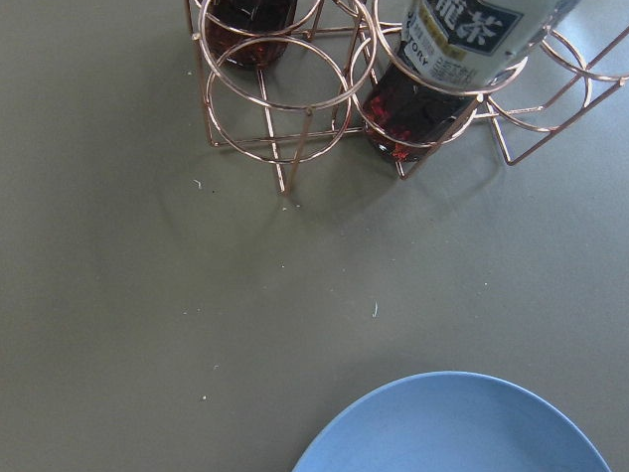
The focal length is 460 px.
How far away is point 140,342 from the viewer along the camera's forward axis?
282mm

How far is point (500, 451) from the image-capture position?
0.977ft

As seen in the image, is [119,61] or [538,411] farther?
[119,61]

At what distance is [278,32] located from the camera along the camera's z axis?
11.58 inches

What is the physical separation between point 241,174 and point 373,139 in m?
0.097

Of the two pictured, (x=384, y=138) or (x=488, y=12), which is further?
(x=384, y=138)

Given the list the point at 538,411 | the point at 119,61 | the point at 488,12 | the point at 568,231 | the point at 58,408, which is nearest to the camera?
the point at 488,12

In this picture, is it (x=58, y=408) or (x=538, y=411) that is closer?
(x=58, y=408)

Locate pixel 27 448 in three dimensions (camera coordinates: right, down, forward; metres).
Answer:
(-0.161, 0.119, 0.257)

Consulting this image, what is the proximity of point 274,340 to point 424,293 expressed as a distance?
10.8 centimetres

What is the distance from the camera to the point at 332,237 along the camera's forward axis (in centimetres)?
32.0

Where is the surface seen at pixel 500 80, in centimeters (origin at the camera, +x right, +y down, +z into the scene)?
(9.6, -8.0, 23.8)

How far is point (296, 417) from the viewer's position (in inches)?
11.25

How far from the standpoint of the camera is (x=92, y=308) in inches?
11.13

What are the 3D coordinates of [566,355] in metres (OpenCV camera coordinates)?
(0.179, 0.085, 0.326)

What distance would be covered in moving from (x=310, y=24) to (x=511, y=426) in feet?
1.057

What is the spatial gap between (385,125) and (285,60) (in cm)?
10.6

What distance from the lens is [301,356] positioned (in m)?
0.296

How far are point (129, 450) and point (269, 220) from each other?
16.3cm

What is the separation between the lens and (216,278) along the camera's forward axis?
300mm

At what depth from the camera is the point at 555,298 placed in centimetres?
33.6

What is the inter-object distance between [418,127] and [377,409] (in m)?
0.175

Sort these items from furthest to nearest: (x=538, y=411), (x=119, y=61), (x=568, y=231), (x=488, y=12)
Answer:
(x=568, y=231) > (x=119, y=61) > (x=538, y=411) > (x=488, y=12)
